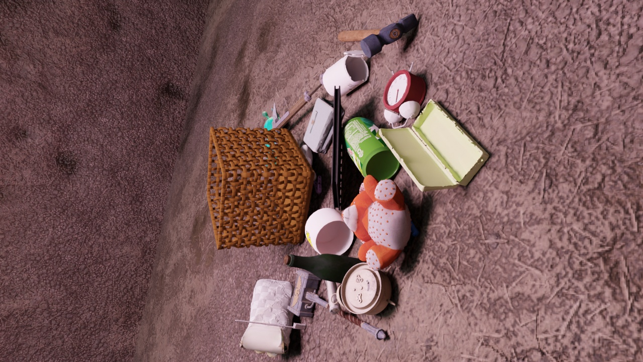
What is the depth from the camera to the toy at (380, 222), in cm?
86.0
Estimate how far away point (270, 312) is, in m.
1.062
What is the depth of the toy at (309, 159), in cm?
122.3
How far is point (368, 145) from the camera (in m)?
0.903
